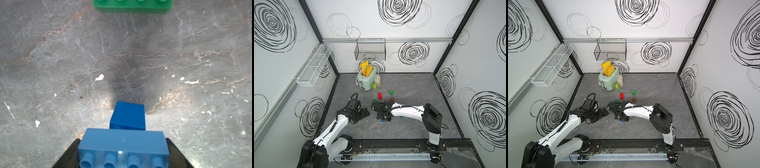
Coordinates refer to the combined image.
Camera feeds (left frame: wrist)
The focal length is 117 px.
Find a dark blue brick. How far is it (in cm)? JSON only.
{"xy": [128, 116], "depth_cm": 11.6}
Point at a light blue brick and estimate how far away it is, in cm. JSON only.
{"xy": [121, 154], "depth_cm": 7.7}
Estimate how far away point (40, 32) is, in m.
0.130
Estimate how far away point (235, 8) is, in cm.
9.9
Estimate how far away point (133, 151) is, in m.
0.076
